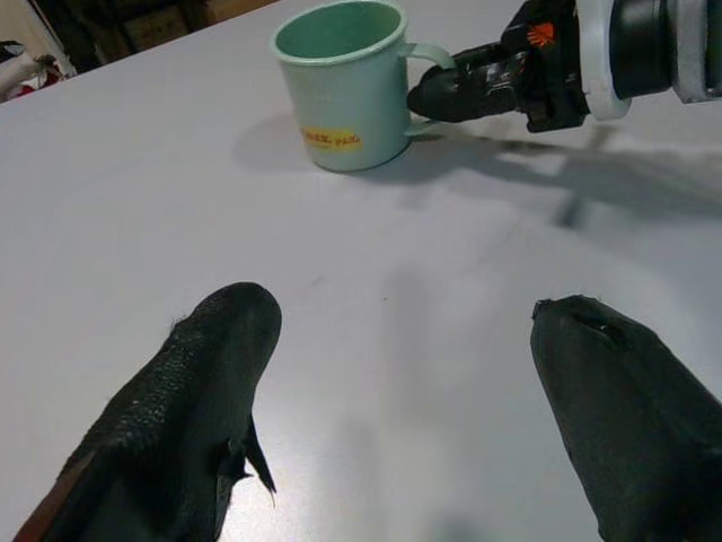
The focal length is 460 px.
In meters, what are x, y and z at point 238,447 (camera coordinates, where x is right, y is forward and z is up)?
(-0.022, 0.080, -0.030)

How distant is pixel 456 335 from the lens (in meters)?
0.220

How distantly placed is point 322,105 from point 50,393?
0.716 ft

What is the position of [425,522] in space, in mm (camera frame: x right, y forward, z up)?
(22, 171, -93)

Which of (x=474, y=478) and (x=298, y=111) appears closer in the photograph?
(x=474, y=478)

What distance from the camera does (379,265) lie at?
258 millimetres

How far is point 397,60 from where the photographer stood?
0.272 m

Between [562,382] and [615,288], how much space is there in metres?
0.160

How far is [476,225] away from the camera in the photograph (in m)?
0.267

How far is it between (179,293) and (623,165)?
0.277 meters

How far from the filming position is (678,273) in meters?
0.222

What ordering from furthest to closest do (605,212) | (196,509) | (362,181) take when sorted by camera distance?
(362,181)
(605,212)
(196,509)

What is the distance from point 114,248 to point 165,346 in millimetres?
272

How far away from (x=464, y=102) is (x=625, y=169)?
0.359 feet

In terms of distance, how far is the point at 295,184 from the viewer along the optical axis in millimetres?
322

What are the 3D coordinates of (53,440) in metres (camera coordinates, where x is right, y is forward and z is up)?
(-0.149, 0.219, -0.080)

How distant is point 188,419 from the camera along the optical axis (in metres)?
0.063

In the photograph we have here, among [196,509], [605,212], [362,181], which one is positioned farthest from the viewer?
[362,181]

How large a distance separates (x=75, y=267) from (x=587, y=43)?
32.0 centimetres

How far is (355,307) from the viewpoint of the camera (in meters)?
0.242

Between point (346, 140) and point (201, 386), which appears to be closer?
point (201, 386)

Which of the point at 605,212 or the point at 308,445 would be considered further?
the point at 605,212

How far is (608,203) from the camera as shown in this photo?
0.260 m
